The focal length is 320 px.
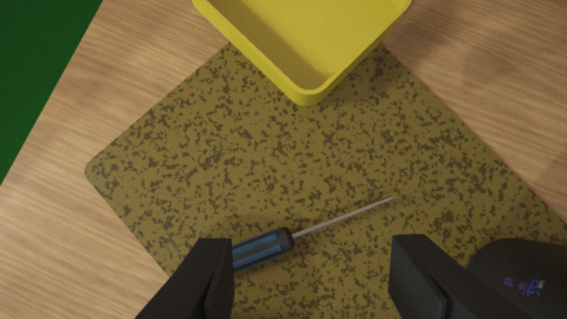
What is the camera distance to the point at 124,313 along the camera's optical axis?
230mm

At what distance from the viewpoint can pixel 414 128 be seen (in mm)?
244

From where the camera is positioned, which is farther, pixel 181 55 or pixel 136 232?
pixel 181 55

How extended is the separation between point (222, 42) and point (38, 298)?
0.771ft

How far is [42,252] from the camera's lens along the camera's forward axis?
23.7 cm

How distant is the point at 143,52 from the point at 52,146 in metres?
0.101

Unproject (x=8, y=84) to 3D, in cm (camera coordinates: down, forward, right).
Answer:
(-26.5, 113.3, -97.2)

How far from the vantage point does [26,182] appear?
0.800ft

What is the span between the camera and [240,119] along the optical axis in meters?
0.246

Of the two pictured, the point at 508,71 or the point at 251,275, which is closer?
the point at 251,275

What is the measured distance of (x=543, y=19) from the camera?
258mm

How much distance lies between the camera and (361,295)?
22.8 centimetres

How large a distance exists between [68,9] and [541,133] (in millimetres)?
1448

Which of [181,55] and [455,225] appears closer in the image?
[455,225]

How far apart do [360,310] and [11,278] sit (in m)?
0.254

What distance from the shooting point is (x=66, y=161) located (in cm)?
24.6

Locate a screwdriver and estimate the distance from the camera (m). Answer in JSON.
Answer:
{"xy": [281, 241], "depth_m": 0.217}

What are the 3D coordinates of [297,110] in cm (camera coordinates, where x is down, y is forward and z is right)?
(-3.8, 24.7, 1.1)
